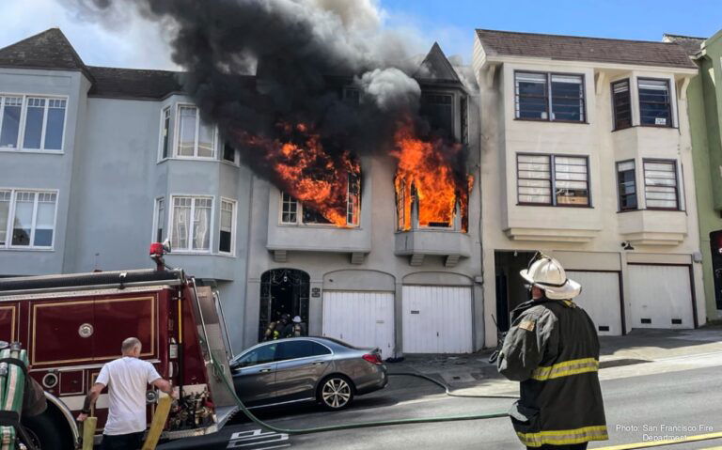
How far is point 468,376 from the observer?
42.9 feet

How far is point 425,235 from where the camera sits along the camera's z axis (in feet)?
56.8

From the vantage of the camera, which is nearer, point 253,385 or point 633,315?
point 253,385

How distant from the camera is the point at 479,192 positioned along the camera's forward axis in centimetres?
1859

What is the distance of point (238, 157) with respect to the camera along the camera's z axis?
17.6 meters

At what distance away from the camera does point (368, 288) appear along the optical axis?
17656mm

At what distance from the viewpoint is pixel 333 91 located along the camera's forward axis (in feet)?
58.1

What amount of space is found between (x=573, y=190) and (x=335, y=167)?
8.00 meters

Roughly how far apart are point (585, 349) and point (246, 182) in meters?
15.2

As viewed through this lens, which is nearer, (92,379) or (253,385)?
(92,379)

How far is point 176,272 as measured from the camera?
7.13 metres

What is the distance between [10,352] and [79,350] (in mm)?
2717

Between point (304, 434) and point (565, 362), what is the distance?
5298 millimetres

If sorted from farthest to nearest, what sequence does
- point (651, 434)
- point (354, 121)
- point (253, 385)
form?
point (354, 121), point (253, 385), point (651, 434)

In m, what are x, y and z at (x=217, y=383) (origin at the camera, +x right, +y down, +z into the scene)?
(-2.16, 2.40, 8.29)

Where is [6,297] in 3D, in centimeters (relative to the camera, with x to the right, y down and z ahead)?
(-445, 91, 689)

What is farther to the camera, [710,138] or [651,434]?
[710,138]

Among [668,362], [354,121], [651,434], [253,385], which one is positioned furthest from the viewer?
[354,121]

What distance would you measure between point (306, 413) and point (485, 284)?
968 centimetres

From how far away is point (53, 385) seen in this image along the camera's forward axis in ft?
22.4

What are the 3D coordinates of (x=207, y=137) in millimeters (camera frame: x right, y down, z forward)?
(-4818, -2740, 17219)

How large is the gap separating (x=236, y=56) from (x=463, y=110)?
772 centimetres

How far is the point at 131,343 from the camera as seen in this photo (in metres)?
5.70
